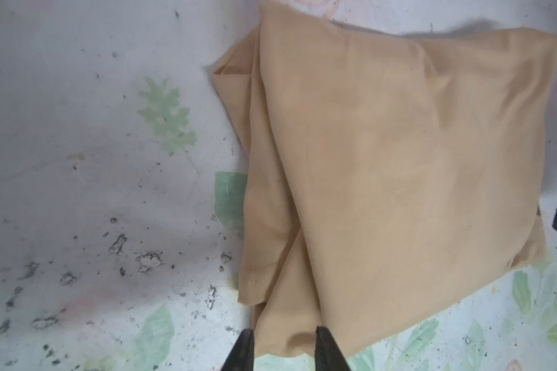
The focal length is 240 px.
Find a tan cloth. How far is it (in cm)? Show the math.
Pixel: (391, 133)
Opposite edges: (366, 346), (386, 35)
Size in the image = √((386 - 366)² + (346 - 35)²) = 312 px
True size ≈ 16.1 cm
Distance = focal length · true size / size in the image = 240 · 16.1 / 312 = 12.4 cm
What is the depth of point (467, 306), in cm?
21.4
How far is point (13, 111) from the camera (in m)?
0.10
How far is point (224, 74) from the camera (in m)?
0.13
